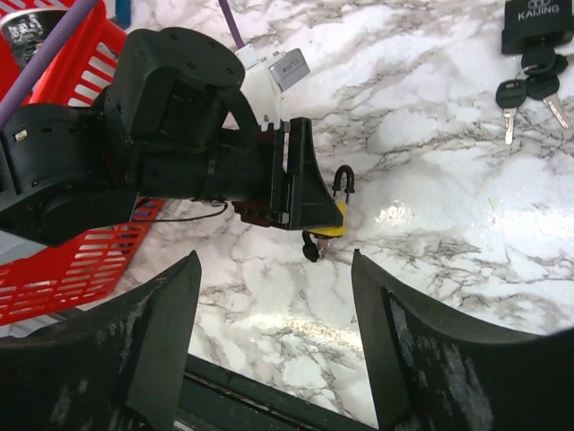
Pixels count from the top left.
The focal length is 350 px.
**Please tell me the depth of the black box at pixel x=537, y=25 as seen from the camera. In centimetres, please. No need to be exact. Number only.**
32

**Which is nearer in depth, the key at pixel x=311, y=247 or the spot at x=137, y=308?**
spot at x=137, y=308

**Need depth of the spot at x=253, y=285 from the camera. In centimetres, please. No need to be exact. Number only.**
47

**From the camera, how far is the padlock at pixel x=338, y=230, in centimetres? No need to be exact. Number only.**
38

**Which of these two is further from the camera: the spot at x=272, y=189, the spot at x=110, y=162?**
spot at x=272, y=189

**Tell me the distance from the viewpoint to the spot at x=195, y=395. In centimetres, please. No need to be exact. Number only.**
50

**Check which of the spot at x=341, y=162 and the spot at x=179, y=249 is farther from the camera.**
spot at x=179, y=249

